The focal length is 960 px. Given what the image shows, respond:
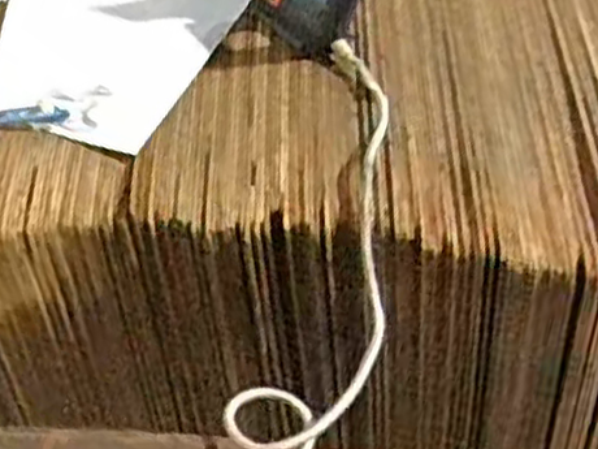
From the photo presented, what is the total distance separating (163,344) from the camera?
896mm

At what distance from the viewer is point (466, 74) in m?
0.907

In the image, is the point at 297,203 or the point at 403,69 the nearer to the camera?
the point at 297,203

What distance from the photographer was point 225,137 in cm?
83.1

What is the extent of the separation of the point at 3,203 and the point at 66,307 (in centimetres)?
12.1

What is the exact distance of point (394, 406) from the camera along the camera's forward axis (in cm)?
97.5

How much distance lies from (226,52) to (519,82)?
27.4 cm

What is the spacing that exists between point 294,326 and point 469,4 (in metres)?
0.375

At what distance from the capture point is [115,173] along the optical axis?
78.3cm

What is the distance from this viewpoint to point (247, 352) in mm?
919

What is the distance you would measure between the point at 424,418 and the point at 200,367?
233mm

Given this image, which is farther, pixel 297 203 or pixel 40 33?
pixel 40 33

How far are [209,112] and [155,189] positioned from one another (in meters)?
0.100

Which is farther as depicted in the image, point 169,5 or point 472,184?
point 169,5

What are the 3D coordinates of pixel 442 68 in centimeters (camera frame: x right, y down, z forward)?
(13.4, -14.6, 90.8)

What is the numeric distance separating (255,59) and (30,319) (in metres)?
0.319

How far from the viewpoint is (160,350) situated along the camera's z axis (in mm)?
903

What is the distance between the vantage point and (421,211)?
0.785m

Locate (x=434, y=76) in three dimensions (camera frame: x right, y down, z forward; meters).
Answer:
(0.125, -0.138, 0.900)

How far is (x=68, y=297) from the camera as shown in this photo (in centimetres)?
82.4

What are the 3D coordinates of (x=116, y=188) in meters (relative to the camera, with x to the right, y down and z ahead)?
(-0.150, -0.030, 0.773)
